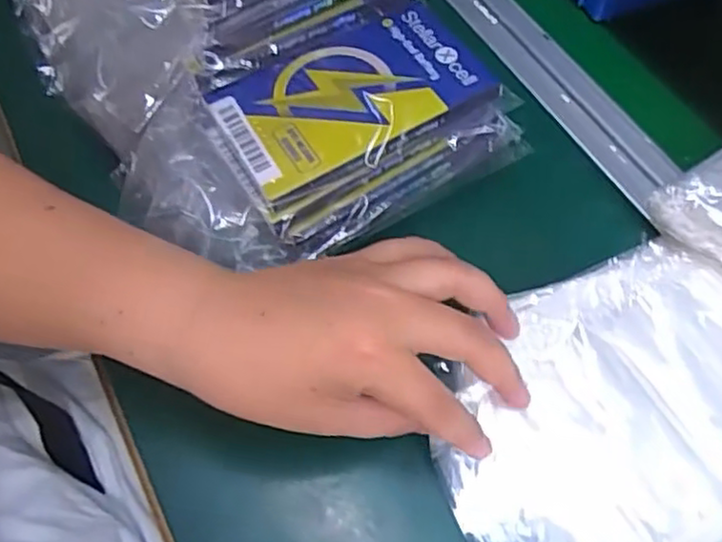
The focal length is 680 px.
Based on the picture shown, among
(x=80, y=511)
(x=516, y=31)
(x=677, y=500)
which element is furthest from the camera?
(x=516, y=31)

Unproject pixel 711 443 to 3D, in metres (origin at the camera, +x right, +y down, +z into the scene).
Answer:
(0.161, 0.079, 0.310)

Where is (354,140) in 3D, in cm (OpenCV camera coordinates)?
(-0.3, -6.3, 32.6)

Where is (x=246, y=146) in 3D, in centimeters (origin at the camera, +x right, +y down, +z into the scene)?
(-5.6, -6.1, 33.5)

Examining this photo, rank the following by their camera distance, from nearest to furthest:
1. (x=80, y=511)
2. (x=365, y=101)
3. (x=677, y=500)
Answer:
(x=677, y=500)
(x=365, y=101)
(x=80, y=511)

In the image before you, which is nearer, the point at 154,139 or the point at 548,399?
the point at 548,399

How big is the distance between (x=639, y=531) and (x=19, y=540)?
288 millimetres

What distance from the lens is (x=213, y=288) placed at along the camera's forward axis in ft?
0.931

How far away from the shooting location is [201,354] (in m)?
0.275

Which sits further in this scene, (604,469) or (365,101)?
(365,101)

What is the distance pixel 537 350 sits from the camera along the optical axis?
1.080ft

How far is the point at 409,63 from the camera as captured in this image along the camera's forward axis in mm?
353

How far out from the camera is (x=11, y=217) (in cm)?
30.4

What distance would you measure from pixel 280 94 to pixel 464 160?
0.110 meters

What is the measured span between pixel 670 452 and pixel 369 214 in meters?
0.182

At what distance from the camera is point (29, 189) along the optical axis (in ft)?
1.041

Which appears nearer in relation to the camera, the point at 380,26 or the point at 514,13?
the point at 380,26

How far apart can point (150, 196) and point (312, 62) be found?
0.113m

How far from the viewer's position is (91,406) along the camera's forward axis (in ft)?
1.461

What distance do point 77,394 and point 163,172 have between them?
0.600 ft

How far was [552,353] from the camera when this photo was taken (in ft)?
1.078

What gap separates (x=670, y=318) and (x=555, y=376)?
0.069 m

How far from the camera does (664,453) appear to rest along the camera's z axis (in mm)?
306
